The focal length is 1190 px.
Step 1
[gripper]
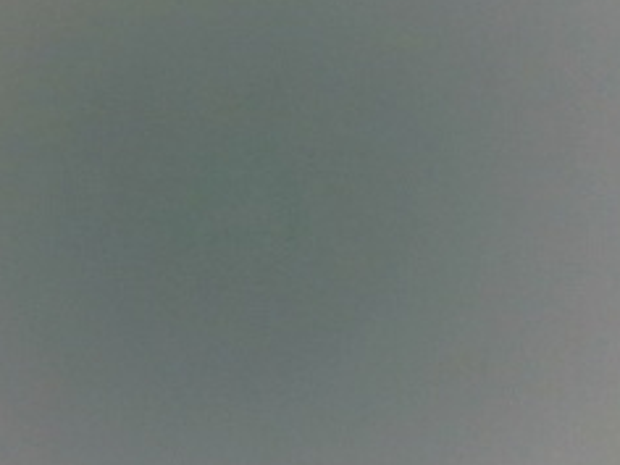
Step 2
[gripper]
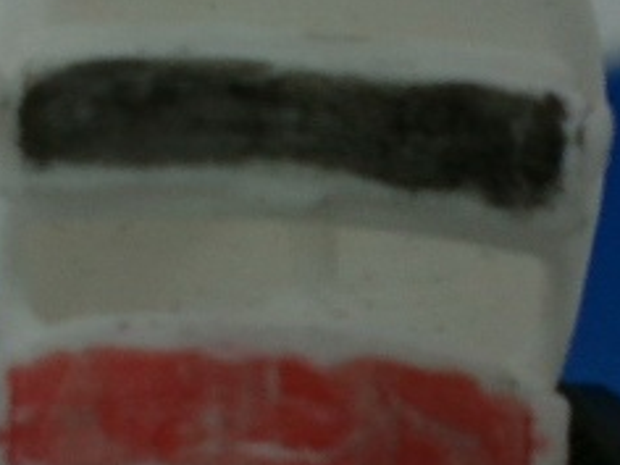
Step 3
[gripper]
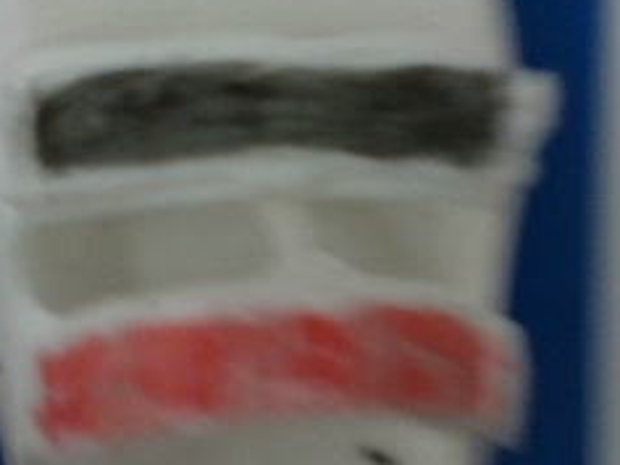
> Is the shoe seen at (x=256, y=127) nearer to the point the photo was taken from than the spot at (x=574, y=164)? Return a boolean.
true
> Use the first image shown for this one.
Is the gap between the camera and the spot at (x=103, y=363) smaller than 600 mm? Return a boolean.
true
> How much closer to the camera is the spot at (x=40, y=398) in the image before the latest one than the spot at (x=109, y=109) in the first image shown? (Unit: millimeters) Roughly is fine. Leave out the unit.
171
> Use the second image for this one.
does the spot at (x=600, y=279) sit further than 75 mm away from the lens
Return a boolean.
true
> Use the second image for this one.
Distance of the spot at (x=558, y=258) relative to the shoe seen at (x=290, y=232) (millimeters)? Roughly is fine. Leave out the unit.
70
